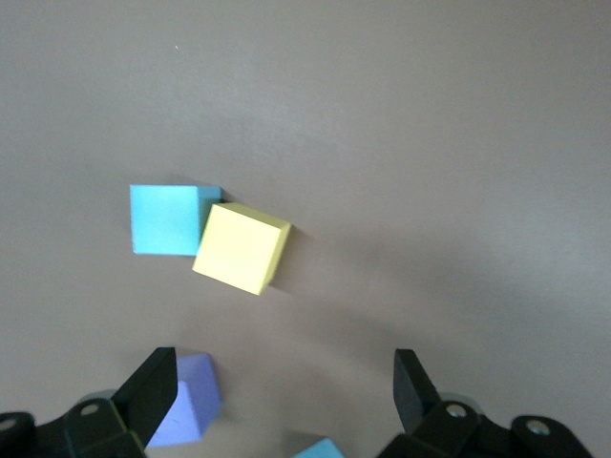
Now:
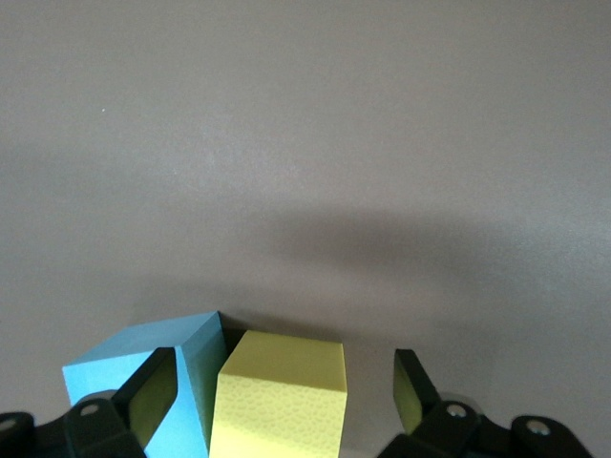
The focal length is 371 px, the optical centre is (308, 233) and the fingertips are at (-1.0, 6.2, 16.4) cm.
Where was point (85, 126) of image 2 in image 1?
[163, 55]
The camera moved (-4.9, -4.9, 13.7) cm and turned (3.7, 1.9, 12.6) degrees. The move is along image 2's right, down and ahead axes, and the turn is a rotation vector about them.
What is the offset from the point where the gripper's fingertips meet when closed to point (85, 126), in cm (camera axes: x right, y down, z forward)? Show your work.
In image 1: (163, 55)
Lens distortion: small
Corrected for the turn = (163, 55) rotated by (-3.7, -1.9, -12.6) degrees = (120, 117)
Parallax in x = 120 − 85 = 35 px
Pixels from centre = 120 − 308 = -188 px
Depth = (focal length × move right − pixels from centre × move ahead) ÷ parallax = (371 × (-4.9) − (-188) × 13.7) ÷ 35 = (-1817.9 − (-2575.6)) ÷ 35 = 757.7 ÷ 35 = 21.6 cm
Right of the camera ≈ -13.1 cm
Down from the camera ≈ -6.3 cm
Offset = (right, down, depth) − fingertips = (-13.1, -6.3, 21.6) − (-1.0, 6.2, 16.4) = (-12.1, -12.5, 5.2) cm
Would the fingertips close on that exact spot? no
